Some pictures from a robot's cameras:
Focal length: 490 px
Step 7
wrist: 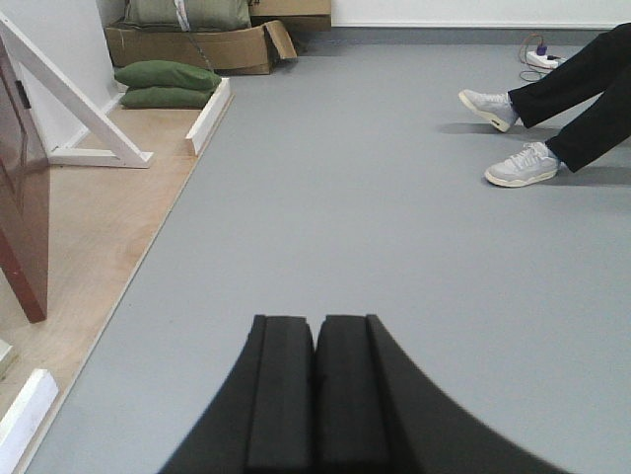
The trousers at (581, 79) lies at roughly 6.2 feet from the camera.
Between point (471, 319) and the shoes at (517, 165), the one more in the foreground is point (471, 319).
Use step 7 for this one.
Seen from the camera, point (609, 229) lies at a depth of 5.2 feet.
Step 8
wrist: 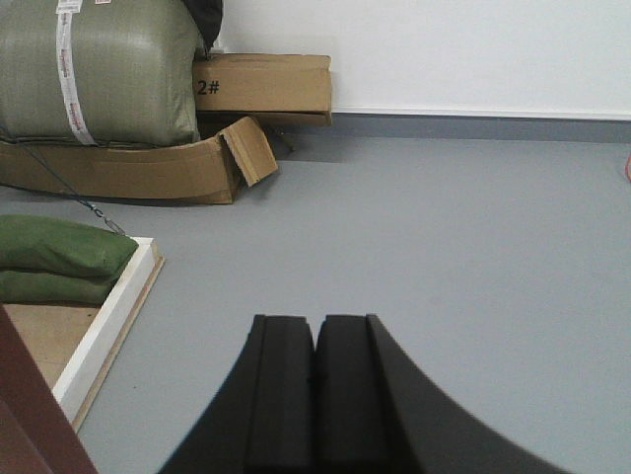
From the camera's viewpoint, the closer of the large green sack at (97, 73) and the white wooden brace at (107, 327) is the white wooden brace.
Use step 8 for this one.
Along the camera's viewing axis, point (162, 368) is 4.0 feet out.
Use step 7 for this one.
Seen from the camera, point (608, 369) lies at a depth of 3.8 feet.
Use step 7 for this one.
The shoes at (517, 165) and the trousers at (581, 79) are 1.5 feet apart.
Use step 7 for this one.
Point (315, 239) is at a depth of 5.2 feet.
